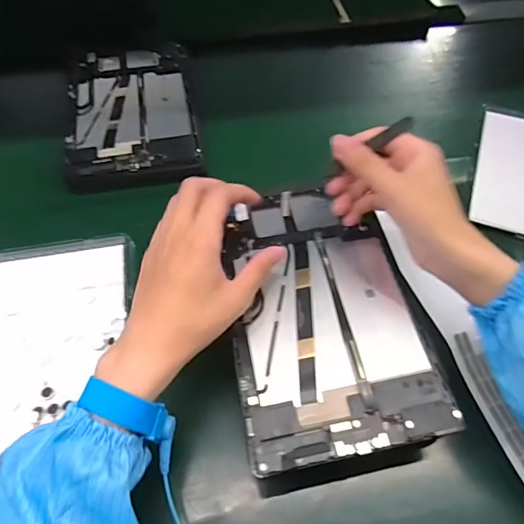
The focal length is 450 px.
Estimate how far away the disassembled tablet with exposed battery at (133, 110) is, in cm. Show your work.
Edge pixels: (133, 50), (133, 187)
Actual span: about 16.9 cm
Span in the image = 187 - 50 = 137 px
Depth = focal length * actual span / span in the image = 450 * 16.9 / 137 = 55.5 cm
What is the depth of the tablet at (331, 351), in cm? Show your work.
Edge pixels: (301, 190), (360, 456)
Actual span: about 22.2 cm
Span in the image = sqrt((360 - 301)^2 + (456 - 190)^2) = 272 px
Depth = focal length * actual span / span in the image = 450 * 22.2 / 272 = 36.7 cm
